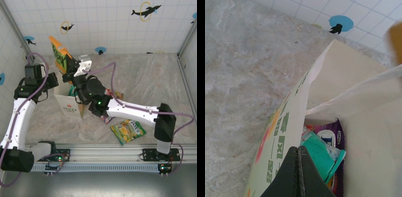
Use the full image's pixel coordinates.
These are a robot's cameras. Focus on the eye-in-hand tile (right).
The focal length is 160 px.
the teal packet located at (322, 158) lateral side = Right.
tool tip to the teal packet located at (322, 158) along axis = 108 millimeters.
